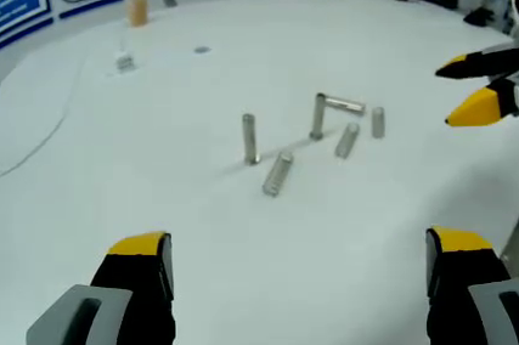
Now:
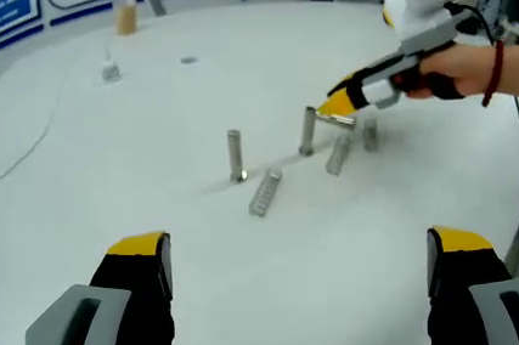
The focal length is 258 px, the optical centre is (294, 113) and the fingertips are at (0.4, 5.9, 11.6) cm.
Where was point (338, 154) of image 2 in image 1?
[347, 139]
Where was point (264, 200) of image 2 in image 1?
[276, 182]
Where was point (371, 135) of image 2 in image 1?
[379, 121]
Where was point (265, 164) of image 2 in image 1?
[277, 148]
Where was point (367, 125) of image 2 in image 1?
[375, 112]
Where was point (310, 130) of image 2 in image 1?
[320, 116]
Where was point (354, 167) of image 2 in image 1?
[362, 151]
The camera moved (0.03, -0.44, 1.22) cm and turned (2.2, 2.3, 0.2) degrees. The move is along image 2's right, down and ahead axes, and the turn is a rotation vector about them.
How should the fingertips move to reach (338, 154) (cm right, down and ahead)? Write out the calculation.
In image 1: (347, 139)
Lens distortion: small
Without the rotation = (347, 139) rotated by (-2.2, -2.3, -0.2) degrees = (337, 149)
Parallax in y = 149 − 154 = -5 px, too small to triangulate
Estimated depth ≈ 28.5 cm
Right of the camera ≈ 5.0 cm
Down from the camera ≈ 4.7 cm
Offset = (right, down, depth) − fingertips = (5.0, 4.7, 28.5) − (0.4, 5.9, 11.6) = (4.6, -1.2, 16.9) cm
Would the fingertips close on that exact spot? no
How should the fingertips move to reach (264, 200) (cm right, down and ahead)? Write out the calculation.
In image 1: (276, 182)
Lens distortion: small
Without the rotation = (276, 182) rotated by (-2.2, -2.3, -0.2) degrees = (266, 193)
Parallax in y = 193 − 200 = -7 px, too small to triangulate
Estimated depth ≈ 23.0 cm
Right of the camera ≈ -2.8 cm
Down from the camera ≈ 8.2 cm
Offset = (right, down, depth) − fingertips = (-2.8, 8.2, 23.0) − (0.4, 5.9, 11.6) = (-3.2, 2.3, 11.4) cm
Would the fingertips close on that exact spot? no
